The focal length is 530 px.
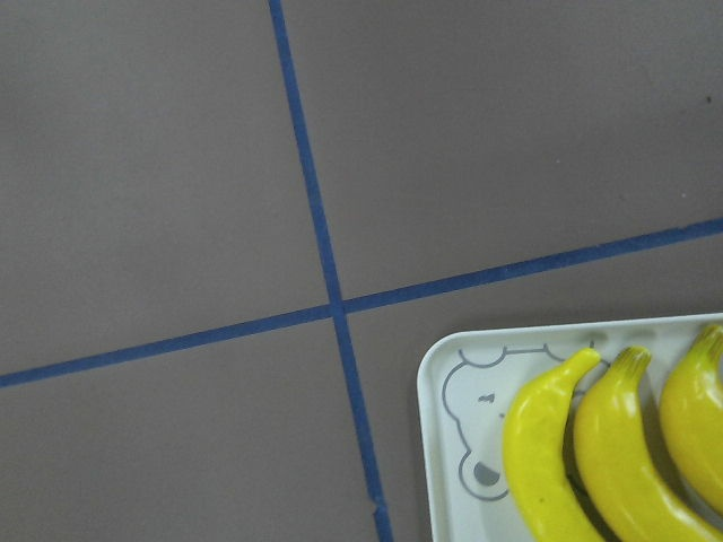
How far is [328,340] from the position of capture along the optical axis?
1.235 ft

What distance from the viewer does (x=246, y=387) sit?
383 mm

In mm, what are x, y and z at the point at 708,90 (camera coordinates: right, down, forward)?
(233, -123, 352)

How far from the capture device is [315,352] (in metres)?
0.377

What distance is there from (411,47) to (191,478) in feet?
1.171

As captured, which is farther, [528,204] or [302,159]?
[302,159]

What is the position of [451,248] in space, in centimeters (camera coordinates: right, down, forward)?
(6.3, -1.8, 36.9)

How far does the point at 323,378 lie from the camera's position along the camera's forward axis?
0.373 metres

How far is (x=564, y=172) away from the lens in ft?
1.189

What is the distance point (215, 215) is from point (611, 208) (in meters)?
0.286

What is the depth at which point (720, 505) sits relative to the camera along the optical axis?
29.6cm

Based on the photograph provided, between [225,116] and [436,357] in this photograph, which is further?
[225,116]

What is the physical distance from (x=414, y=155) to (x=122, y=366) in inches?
10.73

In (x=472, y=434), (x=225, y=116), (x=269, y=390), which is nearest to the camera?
(x=472, y=434)

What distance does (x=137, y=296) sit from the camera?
408 mm

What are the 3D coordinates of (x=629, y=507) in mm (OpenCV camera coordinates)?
(153, 134, 299)

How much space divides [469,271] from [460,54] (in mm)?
162

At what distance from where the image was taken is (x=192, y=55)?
428 millimetres

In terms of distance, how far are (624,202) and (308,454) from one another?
27.6 centimetres

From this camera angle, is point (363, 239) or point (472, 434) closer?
point (472, 434)

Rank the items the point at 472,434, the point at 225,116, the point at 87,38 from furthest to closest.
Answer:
the point at 87,38 > the point at 225,116 > the point at 472,434

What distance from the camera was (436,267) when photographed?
0.369 metres

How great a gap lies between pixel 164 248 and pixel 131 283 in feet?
0.124
